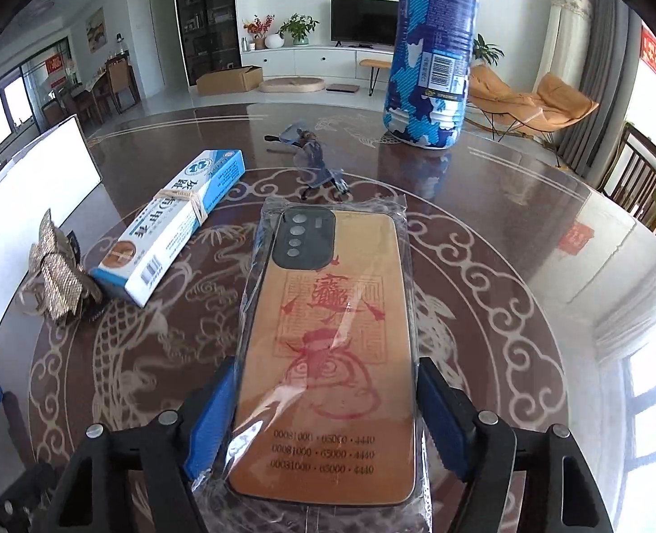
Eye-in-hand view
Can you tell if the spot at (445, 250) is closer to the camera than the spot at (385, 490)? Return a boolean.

False

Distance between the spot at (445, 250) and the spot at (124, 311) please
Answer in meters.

Roughly 0.208 metres

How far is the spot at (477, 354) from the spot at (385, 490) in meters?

Roughly 0.085 metres

